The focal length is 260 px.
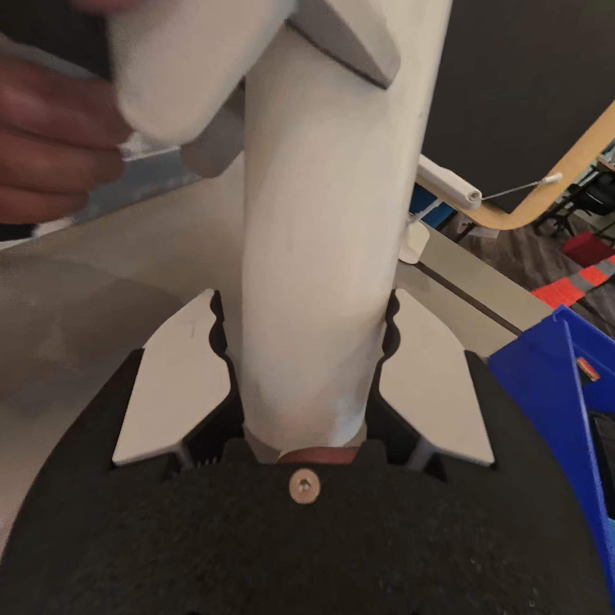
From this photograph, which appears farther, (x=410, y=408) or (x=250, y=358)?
(x=250, y=358)

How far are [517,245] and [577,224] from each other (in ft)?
7.296

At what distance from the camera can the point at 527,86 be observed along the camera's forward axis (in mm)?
278

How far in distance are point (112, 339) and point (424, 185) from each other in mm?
374

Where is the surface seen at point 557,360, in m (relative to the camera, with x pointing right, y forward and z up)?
(0.229, 0.236, -0.048)

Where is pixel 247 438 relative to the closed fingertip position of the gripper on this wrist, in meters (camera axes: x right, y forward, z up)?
(-0.044, 0.047, -0.106)

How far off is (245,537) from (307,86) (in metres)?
0.110

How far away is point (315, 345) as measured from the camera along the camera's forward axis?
10.8 cm

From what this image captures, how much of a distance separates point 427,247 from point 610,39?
28.1 cm

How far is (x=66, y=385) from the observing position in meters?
0.168

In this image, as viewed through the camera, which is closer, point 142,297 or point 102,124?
point 102,124

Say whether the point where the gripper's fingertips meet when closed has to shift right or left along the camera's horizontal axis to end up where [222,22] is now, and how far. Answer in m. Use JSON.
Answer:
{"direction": "left", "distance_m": 0.018}

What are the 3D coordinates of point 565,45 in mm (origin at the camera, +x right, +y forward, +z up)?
(267, 267, 271)

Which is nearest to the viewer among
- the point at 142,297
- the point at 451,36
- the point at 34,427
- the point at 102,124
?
the point at 102,124

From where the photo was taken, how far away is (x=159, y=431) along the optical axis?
0.062 m

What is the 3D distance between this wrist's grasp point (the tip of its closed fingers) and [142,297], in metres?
0.162

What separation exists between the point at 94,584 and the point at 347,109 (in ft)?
0.385

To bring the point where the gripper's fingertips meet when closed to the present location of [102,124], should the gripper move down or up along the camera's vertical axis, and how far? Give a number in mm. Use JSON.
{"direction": "up", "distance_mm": 52}

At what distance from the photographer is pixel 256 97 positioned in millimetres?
86

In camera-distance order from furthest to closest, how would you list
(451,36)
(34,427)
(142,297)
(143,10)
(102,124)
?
(451,36)
(142,297)
(34,427)
(102,124)
(143,10)

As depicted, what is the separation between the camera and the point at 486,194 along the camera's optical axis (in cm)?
30.2

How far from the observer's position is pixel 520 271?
2403 mm

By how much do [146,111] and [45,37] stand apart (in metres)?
0.024

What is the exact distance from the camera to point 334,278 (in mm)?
98

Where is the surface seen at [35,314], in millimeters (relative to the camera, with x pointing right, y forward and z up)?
(-195, 185, -5)

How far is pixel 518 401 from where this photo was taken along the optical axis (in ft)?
0.811

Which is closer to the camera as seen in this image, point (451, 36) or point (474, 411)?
point (474, 411)
